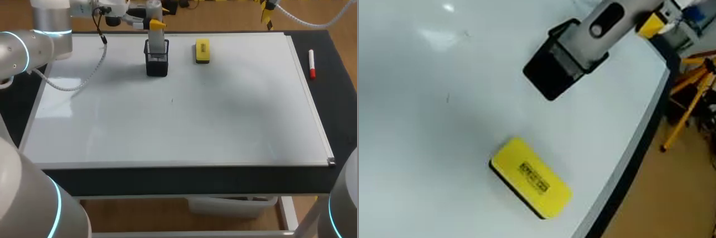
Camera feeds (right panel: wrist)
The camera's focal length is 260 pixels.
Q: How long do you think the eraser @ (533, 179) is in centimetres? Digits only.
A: 11.2
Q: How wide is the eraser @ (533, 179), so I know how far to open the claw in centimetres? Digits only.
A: 5.3
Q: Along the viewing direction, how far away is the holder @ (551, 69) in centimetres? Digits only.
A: 37.0
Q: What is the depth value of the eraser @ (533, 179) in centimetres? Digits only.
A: 32.4
